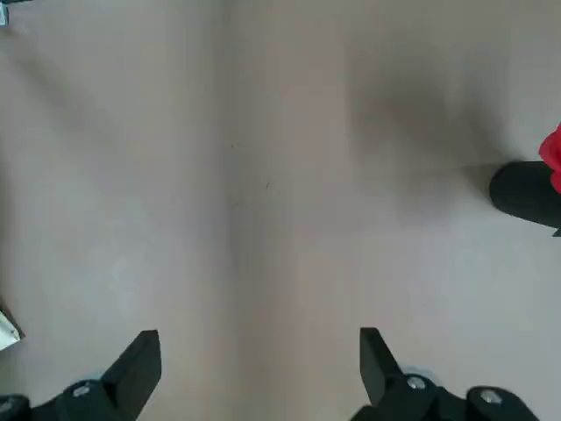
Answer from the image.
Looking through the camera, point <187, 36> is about 62 cm away.
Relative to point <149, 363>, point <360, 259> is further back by 51 cm.
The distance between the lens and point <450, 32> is 57 cm.
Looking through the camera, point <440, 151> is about 60 cm away.
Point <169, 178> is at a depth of 66 cm.
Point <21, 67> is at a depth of 66 cm.
